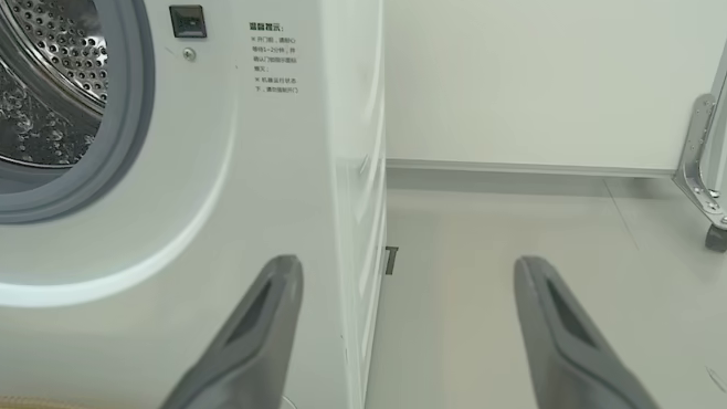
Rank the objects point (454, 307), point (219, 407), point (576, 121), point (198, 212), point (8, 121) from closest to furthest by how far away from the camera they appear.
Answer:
point (219, 407), point (198, 212), point (8, 121), point (454, 307), point (576, 121)

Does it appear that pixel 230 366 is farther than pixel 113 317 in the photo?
No

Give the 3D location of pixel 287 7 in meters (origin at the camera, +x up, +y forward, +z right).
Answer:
(0.121, 0.351, -0.047)

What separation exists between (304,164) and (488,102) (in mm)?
675

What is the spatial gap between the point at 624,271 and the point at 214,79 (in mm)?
753

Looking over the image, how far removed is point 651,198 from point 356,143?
846 millimetres

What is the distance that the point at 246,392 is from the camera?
0.270 feet

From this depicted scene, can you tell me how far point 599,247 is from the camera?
0.948m

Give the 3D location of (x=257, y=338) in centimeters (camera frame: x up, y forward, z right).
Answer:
(-2.2, 8.8, -1.7)

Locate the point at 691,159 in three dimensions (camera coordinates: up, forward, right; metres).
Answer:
(0.086, 1.003, 0.616)

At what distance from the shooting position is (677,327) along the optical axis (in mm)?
753

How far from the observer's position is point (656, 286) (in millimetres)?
839

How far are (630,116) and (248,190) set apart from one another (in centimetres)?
81.9

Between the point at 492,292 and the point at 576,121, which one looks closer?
the point at 492,292

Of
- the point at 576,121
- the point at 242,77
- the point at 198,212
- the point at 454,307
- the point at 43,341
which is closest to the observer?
the point at 242,77

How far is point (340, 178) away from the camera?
1.386ft

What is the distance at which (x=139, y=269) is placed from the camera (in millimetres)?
466

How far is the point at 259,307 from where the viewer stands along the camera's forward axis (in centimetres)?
9.7

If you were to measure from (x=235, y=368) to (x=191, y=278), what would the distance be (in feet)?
1.293

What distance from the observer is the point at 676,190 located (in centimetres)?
112.3

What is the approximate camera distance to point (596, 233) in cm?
98.9

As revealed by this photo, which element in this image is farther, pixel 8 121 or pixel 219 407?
pixel 8 121

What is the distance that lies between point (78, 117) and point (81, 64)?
9.7 cm
